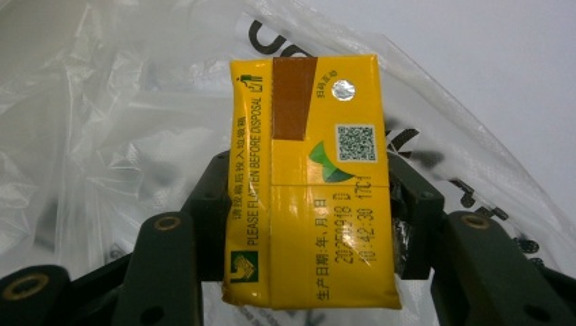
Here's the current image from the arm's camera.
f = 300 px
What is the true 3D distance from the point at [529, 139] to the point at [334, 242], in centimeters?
18.3 cm.
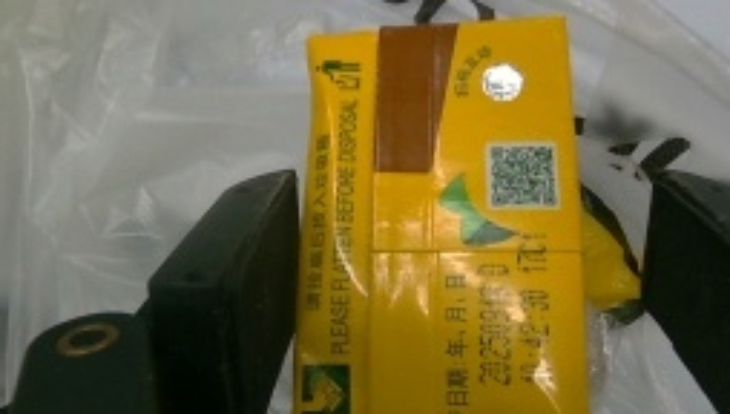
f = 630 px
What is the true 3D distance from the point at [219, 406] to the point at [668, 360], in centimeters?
14.3 cm.
